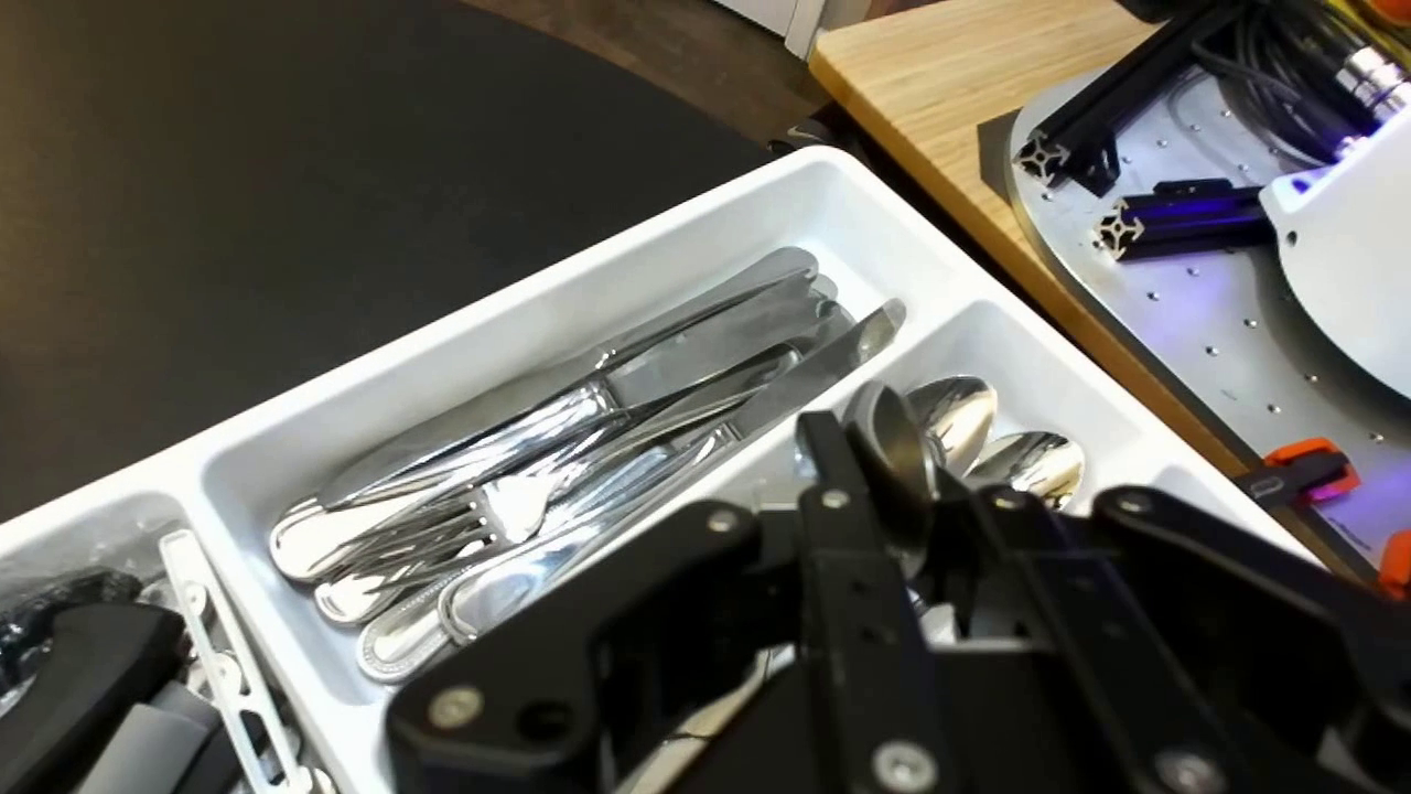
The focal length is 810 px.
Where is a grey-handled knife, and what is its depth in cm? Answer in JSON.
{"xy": [448, 431], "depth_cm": 27.5}
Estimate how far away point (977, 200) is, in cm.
45.9
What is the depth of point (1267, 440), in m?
0.39
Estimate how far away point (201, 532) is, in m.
0.22
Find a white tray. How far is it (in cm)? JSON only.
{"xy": [810, 202], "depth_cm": 35.9}
